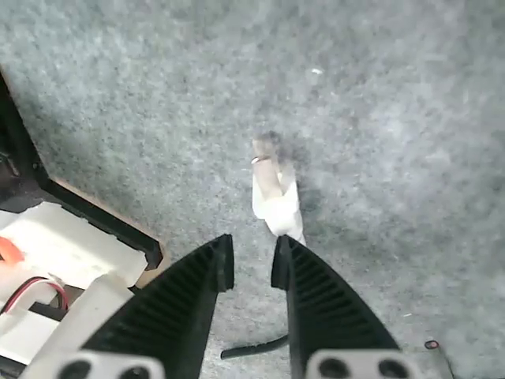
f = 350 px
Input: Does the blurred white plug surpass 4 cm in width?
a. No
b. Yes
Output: a
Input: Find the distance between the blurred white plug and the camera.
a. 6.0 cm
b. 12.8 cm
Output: b
